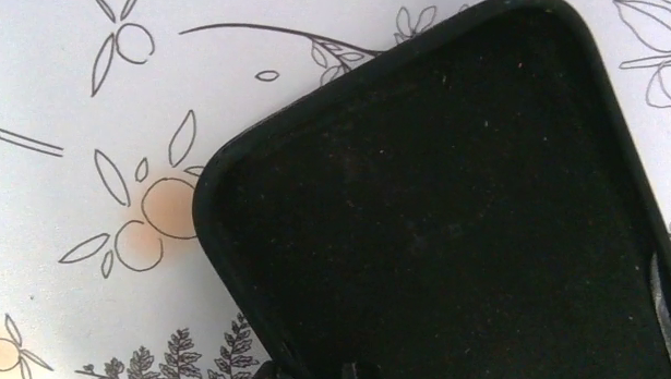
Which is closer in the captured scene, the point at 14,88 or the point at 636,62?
the point at 14,88

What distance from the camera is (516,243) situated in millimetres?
99

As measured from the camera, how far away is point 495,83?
0.094 m

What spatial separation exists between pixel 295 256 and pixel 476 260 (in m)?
0.037

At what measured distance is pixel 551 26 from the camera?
95mm

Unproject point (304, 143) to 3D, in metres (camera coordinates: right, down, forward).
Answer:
(-0.006, -0.009, 0.089)

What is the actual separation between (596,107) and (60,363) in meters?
0.118

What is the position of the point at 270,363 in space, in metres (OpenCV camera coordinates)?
(-0.012, 0.033, 0.087)

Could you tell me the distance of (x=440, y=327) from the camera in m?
0.099

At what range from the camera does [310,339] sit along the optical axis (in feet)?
0.308

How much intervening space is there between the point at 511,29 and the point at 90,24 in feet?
0.252

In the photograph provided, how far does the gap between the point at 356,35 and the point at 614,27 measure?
53mm

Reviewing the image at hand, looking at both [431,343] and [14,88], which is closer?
[14,88]

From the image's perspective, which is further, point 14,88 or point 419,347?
point 419,347

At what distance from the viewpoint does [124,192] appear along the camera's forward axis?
0.085 m

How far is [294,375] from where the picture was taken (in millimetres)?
93

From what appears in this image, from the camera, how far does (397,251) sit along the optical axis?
0.095m

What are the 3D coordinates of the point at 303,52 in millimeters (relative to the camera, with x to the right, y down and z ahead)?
(-6, -25, 87)

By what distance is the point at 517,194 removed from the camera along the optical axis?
0.321ft

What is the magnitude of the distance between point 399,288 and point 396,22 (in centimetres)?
5.1

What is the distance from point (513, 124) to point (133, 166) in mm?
73
